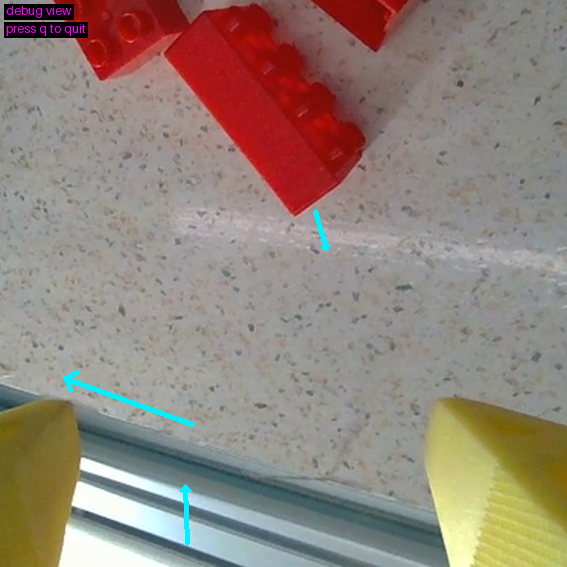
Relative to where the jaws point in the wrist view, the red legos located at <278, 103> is 1 inch up.
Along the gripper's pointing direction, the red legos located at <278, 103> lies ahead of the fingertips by 4 inches.
